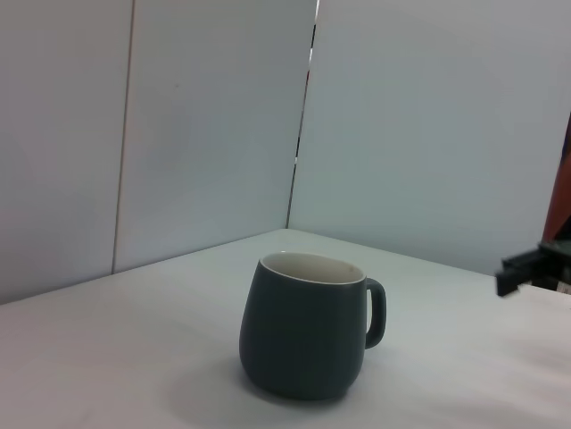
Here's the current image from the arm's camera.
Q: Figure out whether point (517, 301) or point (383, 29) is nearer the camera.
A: point (517, 301)
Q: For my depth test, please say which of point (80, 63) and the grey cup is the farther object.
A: point (80, 63)
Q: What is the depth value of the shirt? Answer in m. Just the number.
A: No shirt in this image
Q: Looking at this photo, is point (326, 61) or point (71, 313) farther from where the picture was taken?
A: point (326, 61)
